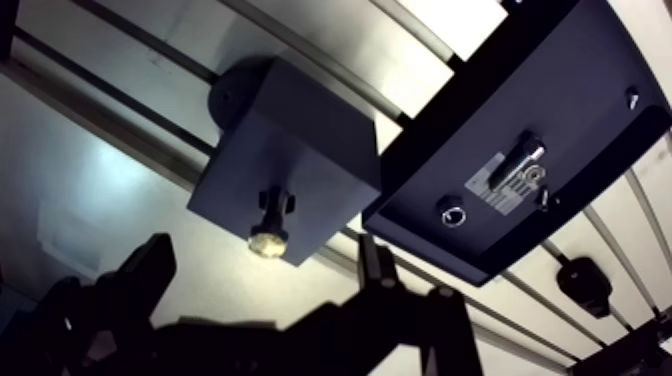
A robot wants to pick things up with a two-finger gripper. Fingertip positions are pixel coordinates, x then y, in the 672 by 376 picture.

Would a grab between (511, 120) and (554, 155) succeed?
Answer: Yes

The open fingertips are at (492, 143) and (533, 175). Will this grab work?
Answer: Yes

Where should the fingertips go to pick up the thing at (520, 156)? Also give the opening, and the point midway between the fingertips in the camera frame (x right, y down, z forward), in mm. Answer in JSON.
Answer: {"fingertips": [[497, 151], [526, 171]], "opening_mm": 31, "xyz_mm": [122, -25, 238]}

